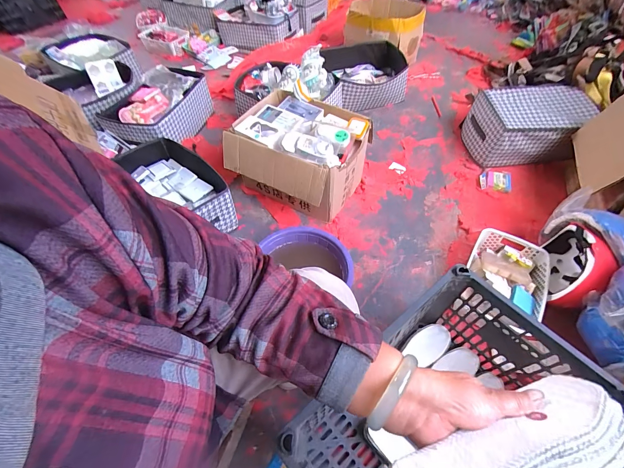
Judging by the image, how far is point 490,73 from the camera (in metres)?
1.638

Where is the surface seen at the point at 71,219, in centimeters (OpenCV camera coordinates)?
(-12.9, -0.8, 16.0)

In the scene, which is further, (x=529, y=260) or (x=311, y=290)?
(x=529, y=260)

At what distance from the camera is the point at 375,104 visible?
149.0 cm

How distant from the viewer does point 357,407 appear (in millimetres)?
270

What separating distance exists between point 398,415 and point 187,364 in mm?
189

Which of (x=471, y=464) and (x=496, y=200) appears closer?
(x=471, y=464)

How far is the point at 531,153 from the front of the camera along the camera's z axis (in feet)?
3.842

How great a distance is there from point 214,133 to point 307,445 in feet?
4.267

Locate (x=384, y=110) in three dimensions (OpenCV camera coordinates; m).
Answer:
(0.383, -0.646, 1.553)

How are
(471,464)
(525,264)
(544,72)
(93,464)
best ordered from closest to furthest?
(93,464), (471,464), (525,264), (544,72)

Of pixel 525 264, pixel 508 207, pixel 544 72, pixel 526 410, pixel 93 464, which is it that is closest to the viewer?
pixel 93 464

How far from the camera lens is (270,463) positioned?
652 mm

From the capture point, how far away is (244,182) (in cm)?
119.8

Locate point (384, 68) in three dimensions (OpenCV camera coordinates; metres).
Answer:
(0.380, -0.868, 1.554)

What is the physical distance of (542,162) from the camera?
1238 millimetres

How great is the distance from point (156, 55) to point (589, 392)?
2731mm

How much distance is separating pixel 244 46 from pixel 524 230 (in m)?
2.112

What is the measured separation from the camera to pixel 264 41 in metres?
2.082

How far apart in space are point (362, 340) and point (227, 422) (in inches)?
10.22

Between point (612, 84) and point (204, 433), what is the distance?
5.717 feet

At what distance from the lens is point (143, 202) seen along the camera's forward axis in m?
0.217

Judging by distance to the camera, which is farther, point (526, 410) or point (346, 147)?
point (346, 147)
